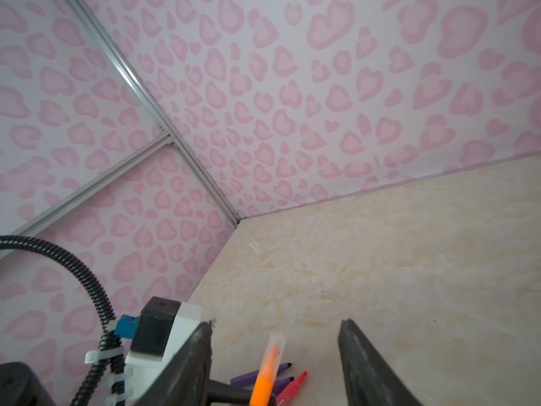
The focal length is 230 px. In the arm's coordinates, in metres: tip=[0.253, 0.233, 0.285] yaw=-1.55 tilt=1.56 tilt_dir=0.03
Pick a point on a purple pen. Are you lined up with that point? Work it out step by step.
Purple pen: at (245, 379)
Where the gripper would land if it went straight down: below the image
Error right in the image: about -0.215 m
Error up in the image: about 0.154 m
Image right, in the arm's axes = (cos(yaw), sin(yaw)) = (cos(-1.55), sin(-1.55)) = (0.021, -1.000)
Image up, in the arm's axes = (-sin(yaw), cos(yaw)) = (1.000, 0.021)
Move = error right * image right + error up * image up = -0.215 * (0.021, -1.000) + 0.154 * (1.000, 0.021) = (0.149, 0.218) m
Goal = tip + move = (0.253, 0.233) + (0.149, 0.218) = (0.402, 0.451) m
Distance to move = sqrt(0.149^2 + 0.218^2) = 0.264 m
Lined up (within 0.02 m)? 0.264 >= 0.02, so no
